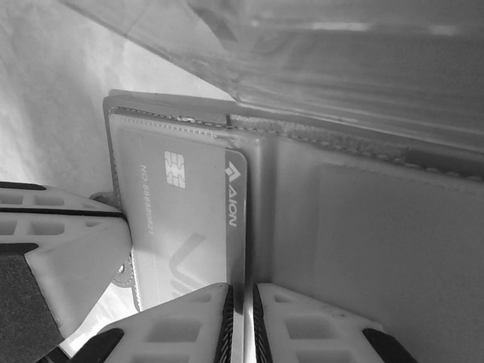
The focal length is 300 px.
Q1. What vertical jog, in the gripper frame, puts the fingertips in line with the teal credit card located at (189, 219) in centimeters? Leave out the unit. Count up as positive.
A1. 2.0

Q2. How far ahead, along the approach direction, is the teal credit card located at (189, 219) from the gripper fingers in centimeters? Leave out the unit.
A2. 1.4

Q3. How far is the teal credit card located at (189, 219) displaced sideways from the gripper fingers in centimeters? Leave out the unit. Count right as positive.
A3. -1.8

